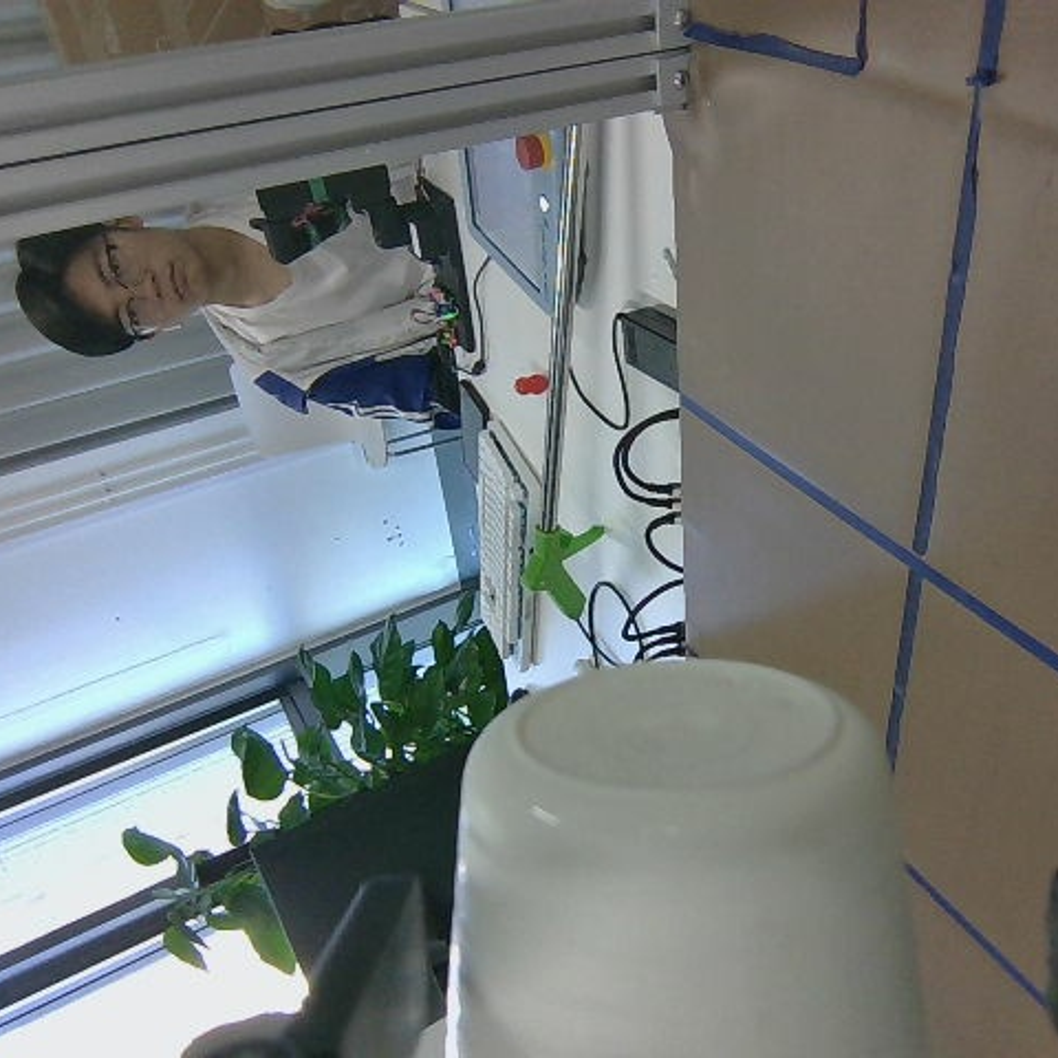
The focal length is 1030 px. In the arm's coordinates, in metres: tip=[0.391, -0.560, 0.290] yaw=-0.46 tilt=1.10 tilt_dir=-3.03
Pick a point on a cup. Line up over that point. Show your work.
Cup: at (682, 884)
Where the gripper would land: right of the image
Gap right in the image ≈ 0.020 m, ignoring height (the point only appears left of the landing spot because of the viewpoint)
Gap up in the image ≈ 0.042 m
Image right, in the arm's axes = (cos(yaw), sin(yaw)) = (cos(-0.46), sin(-0.46)) = (0.896, -0.444)
Image up, in the arm's axes = (-sin(yaw), cos(yaw)) = (0.444, 0.896)
Move = gap right × image right + gap up × image up = 0.020 × (0.896, -0.444) + 0.042 × (0.444, 0.896) = (0.037, 0.029) m
Target = tip + move = (0.391, -0.560) + (0.037, 0.029) = (0.428, -0.531) m
Length of the move = √(0.037² + 0.029²) = 0.047 m
Lined up already (within 0.02 m)? 0.047 ≥ 0.02, so no
